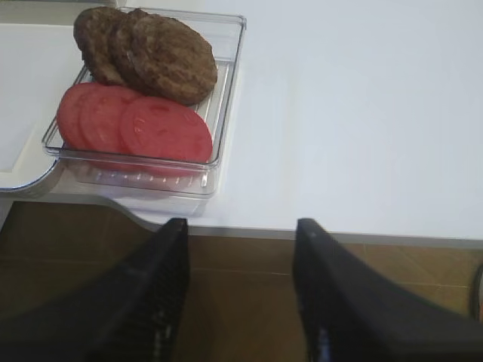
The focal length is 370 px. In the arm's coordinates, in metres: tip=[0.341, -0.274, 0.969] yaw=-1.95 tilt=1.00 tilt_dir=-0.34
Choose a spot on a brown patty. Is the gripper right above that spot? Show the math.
Brown patty: at (173, 60)
Going straight down, the gripper lands at: (252, 340)
Error right in the image ≈ -0.070 m
Error up in the image ≈ 0.234 m
Image right, in the arm's axes = (cos(yaw), sin(yaw)) = (cos(-1.95), sin(-1.95)) = (-0.370, -0.929)
Image up, in the arm's axes = (-sin(yaw), cos(yaw)) = (0.929, -0.370)
Move = error right · image right + error up · image up = -0.070 · (-0.370, -0.929) + 0.234 · (0.929, -0.370) = (0.243, -0.022) m
New position = tip + move = (0.341, -0.274) + (0.243, -0.022) = (0.584, -0.296) m
Distance to move = √(0.243² + (-0.022)²) = 0.244 m
Lined up (within 0.02 m)? 0.244 ≥ 0.02, so no
